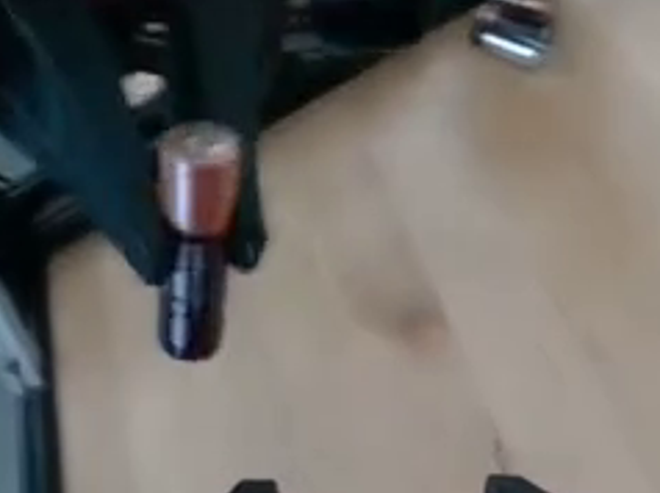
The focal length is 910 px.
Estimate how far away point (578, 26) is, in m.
0.506
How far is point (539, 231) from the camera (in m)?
0.447
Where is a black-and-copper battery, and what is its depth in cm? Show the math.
Pixel: (201, 148)
Endpoints: (201, 123), (201, 358)
Span in the image = 358 - 123 = 235 px
True span ≈ 4.4 cm
Depth = focal length * true span / span in the image = 910 * 4.4 / 235 = 17.0 cm
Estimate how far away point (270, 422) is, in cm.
46.5
